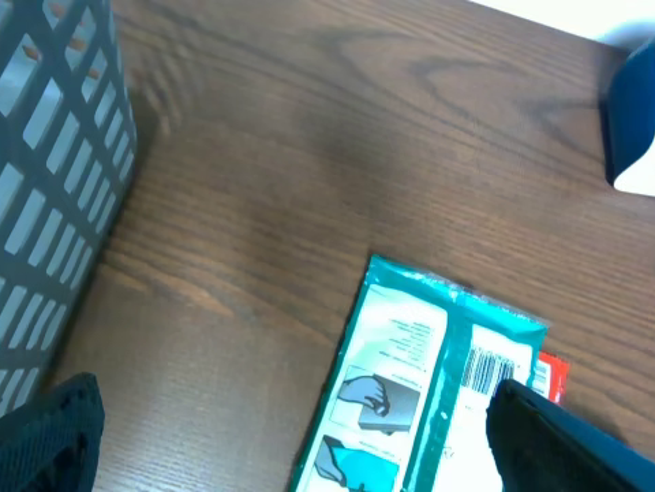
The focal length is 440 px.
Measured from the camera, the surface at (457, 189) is 37 cm away.
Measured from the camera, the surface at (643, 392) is 35 cm away.
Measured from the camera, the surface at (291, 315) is 32 cm away.
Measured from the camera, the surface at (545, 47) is 43 cm away.
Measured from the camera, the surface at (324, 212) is 34 cm away.
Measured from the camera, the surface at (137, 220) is 31 cm away.
